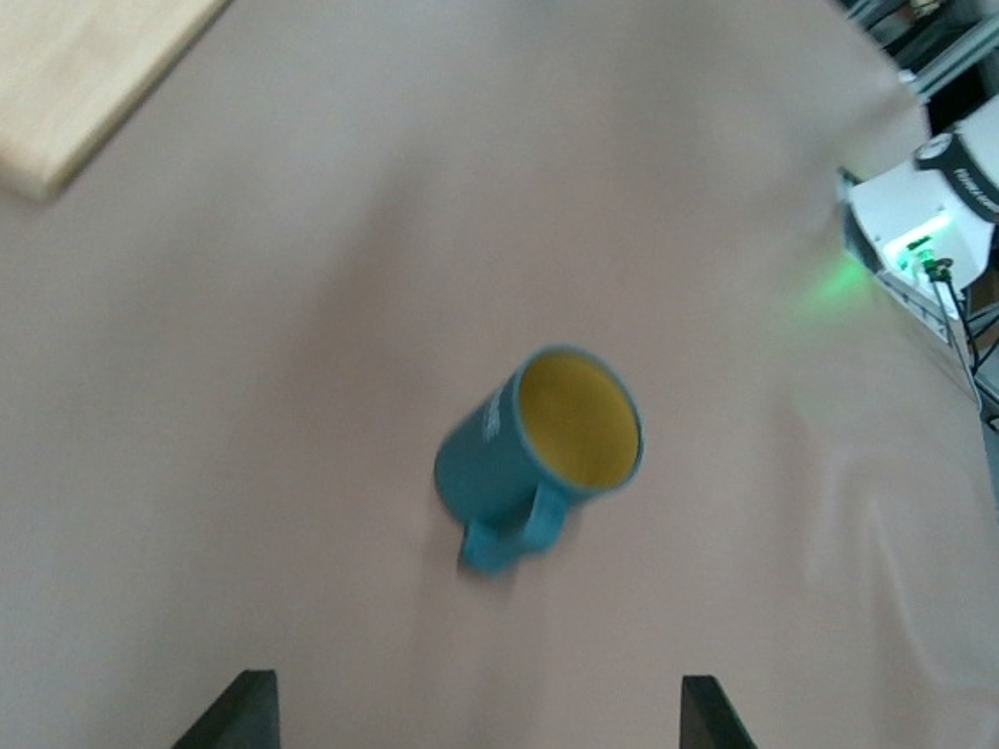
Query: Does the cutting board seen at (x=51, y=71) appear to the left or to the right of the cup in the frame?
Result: Left
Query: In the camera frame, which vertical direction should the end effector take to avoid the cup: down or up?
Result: Down
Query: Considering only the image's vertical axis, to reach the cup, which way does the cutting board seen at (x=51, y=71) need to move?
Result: Down
